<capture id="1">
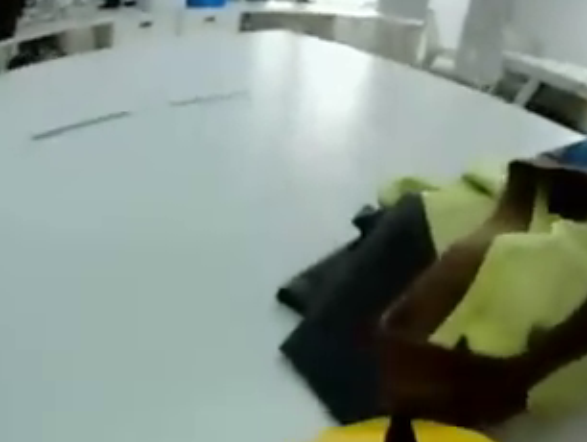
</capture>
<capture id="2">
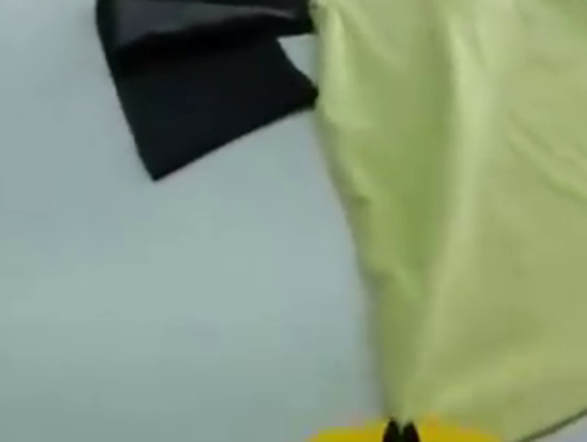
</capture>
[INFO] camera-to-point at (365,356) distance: 13.3 centimeters.
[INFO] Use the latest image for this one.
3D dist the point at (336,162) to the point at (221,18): 13.0 centimeters.
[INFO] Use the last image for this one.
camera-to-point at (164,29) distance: 22.4 centimeters.
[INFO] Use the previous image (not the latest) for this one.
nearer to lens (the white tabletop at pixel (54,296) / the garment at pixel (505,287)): The garment.
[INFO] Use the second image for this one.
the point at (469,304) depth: 13.8 centimeters.
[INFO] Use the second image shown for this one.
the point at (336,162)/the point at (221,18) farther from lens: The point at (221,18).
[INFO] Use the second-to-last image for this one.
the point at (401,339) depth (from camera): 12.6 centimeters.
